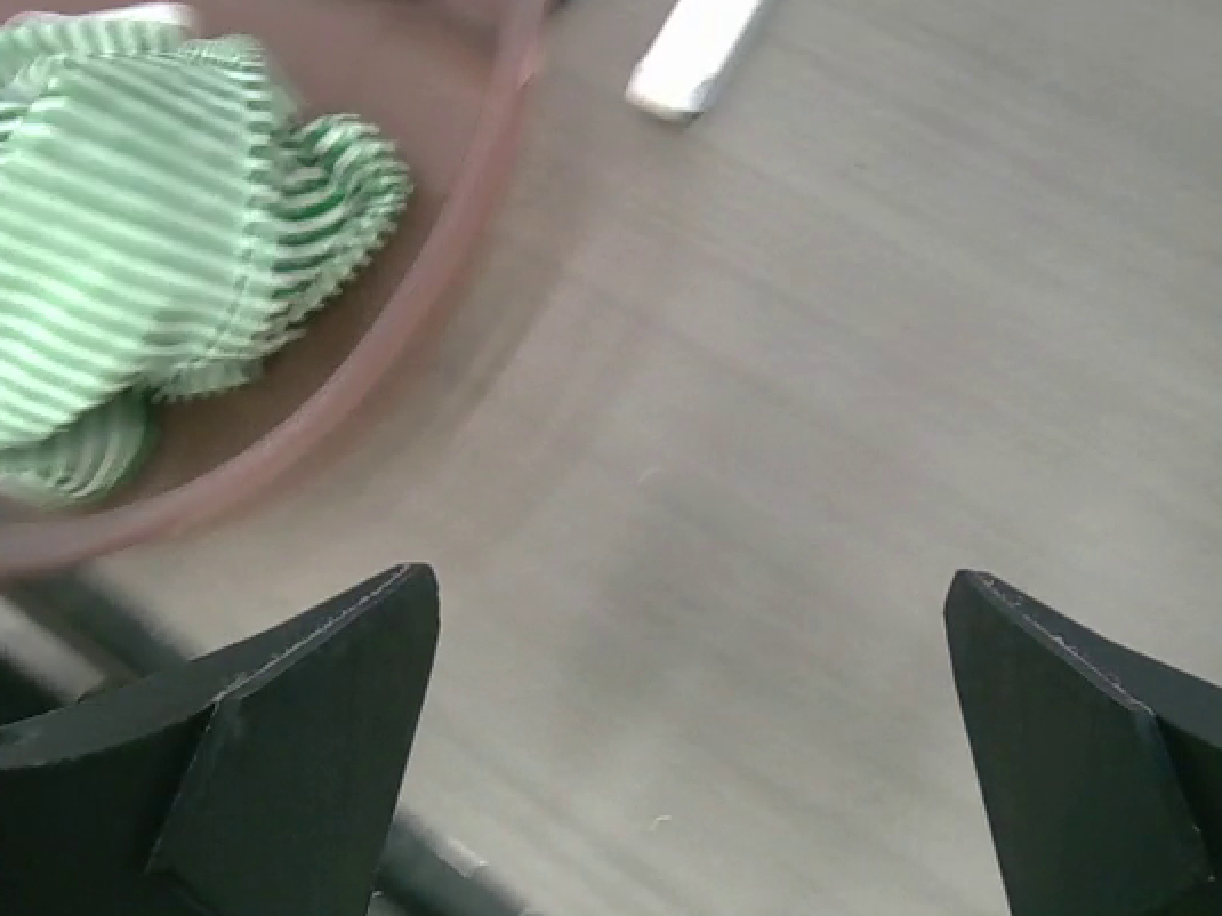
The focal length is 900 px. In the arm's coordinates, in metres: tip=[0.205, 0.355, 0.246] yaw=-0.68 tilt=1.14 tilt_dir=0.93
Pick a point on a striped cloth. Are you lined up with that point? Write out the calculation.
Striped cloth: pixel (163, 225)
Going straight down, the gripper lands at: (737, 676)
Offset right in the picture ≈ -0.182 m
Offset up in the picture ≈ 0.134 m
Picture right, in the arm's axes = (cos(yaw), sin(yaw)) = (cos(-0.68), sin(-0.68)) = (0.778, -0.629)
Picture up, in the arm's axes = (-sin(yaw), cos(yaw)) = (0.629, 0.778)
Move = offset right × picture right + offset up × picture up = -0.182 × (0.778, -0.629) + 0.134 × (0.629, 0.778) = (-0.057, 0.219) m
New position = tip + move = (0.205, 0.355) + (-0.057, 0.219) = (0.148, 0.574) m
Distance to move = √((-0.057)² + 0.219²) = 0.226 m
Lined up (within 0.02 m)? 0.226 ≥ 0.02, so no
